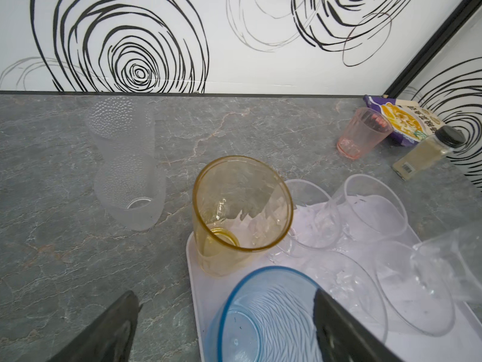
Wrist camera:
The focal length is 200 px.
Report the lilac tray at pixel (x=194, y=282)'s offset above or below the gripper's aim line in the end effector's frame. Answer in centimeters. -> down 12.4
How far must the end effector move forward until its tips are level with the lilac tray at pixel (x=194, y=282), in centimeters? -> 11.1
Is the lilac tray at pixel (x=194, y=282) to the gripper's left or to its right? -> left
